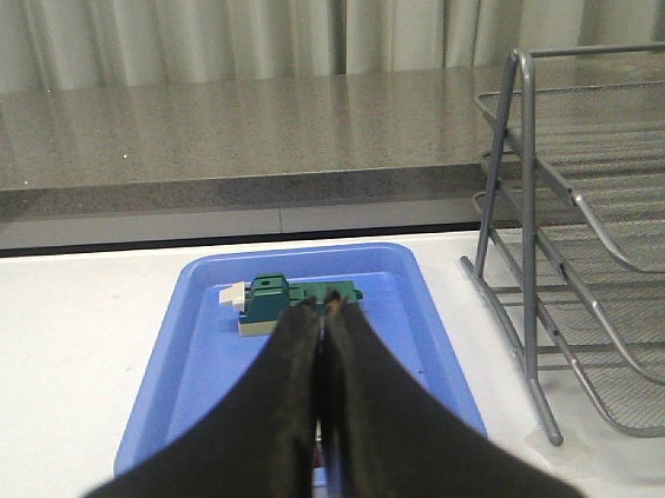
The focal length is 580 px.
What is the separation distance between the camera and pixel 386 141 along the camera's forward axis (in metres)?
0.811

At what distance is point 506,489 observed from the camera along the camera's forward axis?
62mm

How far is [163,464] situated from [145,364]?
0.523 metres

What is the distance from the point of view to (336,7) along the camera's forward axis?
3.816 ft

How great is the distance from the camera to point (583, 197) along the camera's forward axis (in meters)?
0.381

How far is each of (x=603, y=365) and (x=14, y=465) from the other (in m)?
0.473

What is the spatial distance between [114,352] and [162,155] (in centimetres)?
33.0

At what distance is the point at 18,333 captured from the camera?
0.612 meters

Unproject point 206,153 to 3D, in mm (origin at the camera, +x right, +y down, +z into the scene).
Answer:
(-178, -135, 807)

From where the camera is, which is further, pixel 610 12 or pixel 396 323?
pixel 610 12

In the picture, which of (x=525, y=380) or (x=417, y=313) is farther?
(x=417, y=313)

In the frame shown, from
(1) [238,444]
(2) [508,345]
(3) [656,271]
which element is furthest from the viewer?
(2) [508,345]

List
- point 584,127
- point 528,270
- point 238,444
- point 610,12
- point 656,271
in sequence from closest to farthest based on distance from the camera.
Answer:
point 238,444 < point 656,271 < point 528,270 < point 584,127 < point 610,12

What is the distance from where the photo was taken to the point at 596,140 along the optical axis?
57.7 centimetres

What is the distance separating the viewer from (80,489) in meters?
0.437

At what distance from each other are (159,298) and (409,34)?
2.644 feet

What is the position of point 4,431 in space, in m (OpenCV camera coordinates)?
(-0.274, 0.152, 0.492)

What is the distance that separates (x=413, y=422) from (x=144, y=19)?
4.166 feet

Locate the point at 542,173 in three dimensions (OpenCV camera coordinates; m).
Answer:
(0.157, -0.057, 0.435)

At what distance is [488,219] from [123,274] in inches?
17.15

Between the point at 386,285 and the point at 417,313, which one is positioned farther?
the point at 386,285

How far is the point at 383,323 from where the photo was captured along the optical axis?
584mm

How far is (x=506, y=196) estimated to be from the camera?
53.7 centimetres
